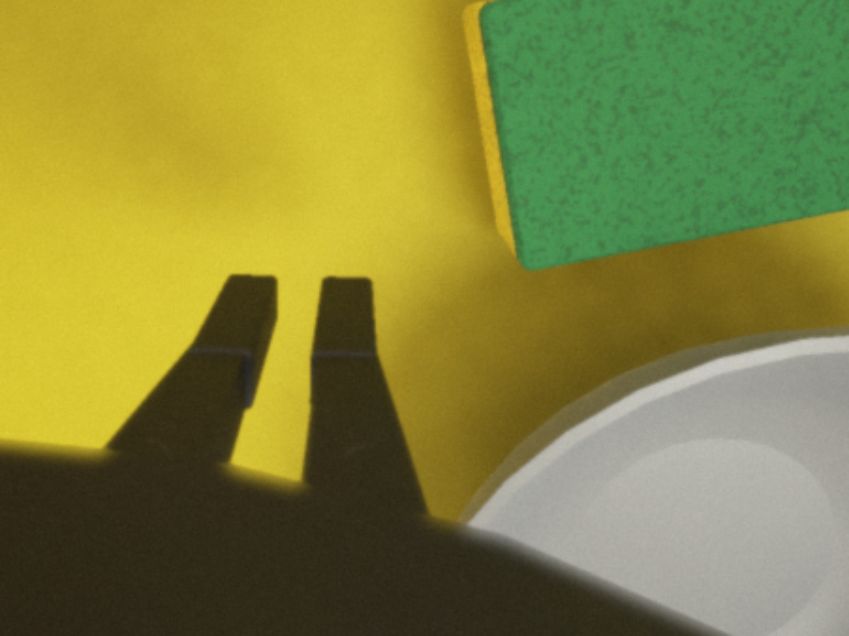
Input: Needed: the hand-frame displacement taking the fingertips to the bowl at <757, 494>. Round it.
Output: right: 12 centimetres; down: 7 centimetres; forward: 4 centimetres
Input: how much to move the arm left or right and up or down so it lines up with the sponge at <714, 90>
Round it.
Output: right: 8 centimetres; up: 4 centimetres
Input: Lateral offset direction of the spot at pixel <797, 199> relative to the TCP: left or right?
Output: right
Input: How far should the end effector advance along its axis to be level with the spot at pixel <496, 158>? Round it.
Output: about 2 centimetres
